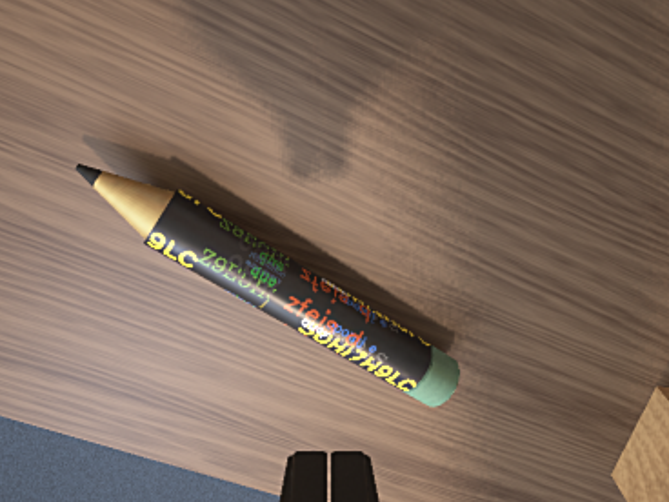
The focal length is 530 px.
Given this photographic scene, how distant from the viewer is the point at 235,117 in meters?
0.152

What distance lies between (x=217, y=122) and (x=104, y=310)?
7.8cm

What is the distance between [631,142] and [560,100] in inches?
1.06

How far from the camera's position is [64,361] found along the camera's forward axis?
0.620ft

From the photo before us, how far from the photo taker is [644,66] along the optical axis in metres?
0.151

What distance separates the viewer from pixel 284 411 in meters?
0.204

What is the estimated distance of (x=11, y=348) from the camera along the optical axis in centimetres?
18.6

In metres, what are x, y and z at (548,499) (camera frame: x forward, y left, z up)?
(0.232, -0.094, -0.110)

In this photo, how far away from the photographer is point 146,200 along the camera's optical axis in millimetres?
147

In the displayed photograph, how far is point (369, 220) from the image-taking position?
169mm

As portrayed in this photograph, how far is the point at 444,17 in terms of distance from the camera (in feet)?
0.469

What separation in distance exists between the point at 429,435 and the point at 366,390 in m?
0.036

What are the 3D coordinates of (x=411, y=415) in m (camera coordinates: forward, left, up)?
(0.207, -0.030, -0.065)

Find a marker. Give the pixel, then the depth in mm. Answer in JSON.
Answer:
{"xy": [279, 286], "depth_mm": 158}
